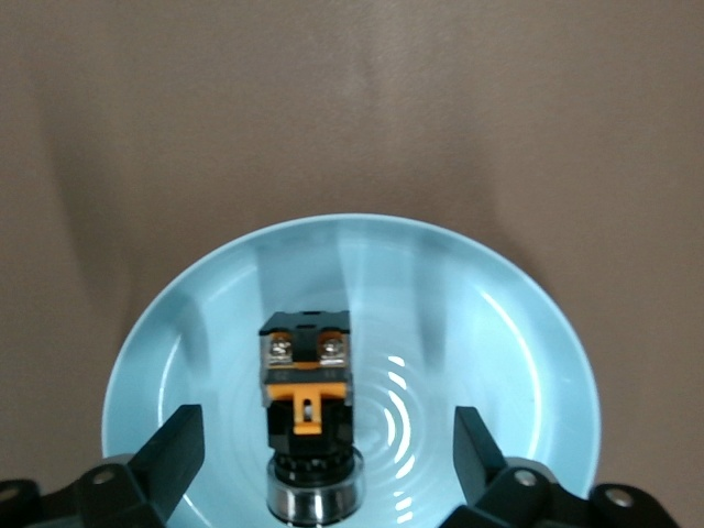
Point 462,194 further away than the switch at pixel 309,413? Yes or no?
Yes.
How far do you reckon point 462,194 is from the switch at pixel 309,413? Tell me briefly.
Approximately 9.4 centimetres.
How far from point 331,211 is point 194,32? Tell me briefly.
Roughly 7.6 centimetres.
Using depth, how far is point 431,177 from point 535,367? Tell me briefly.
My estimate is 8.5 centimetres.
